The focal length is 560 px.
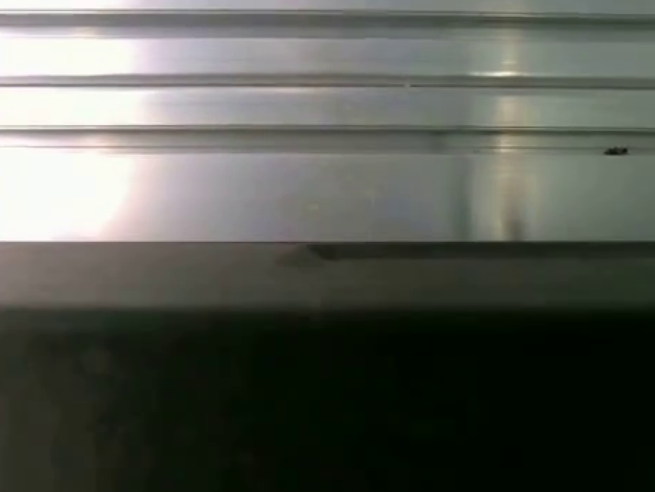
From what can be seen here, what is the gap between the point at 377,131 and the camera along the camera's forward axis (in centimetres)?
20.6

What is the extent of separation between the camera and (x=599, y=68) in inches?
7.93

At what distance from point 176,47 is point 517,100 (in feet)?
0.41

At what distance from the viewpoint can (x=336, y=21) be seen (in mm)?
195

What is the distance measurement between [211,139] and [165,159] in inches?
0.75

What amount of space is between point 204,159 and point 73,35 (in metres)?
0.06

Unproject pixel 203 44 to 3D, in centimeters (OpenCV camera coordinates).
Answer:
(-4.4, -7.2, 19.5)

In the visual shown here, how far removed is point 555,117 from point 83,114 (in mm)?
172

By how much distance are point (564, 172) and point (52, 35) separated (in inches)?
7.61

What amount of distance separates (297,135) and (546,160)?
0.09 m

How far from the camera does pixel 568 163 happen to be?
8.23 inches

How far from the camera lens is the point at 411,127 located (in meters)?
0.20

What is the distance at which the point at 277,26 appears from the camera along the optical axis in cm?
19.5

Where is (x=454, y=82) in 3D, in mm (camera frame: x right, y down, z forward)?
(46, -59, 201)

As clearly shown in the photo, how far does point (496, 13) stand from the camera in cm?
19.5

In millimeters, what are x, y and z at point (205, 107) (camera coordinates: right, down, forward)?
(-45, -51, 202)

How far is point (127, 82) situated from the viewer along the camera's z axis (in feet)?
0.65

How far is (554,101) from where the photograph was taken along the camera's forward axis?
203mm
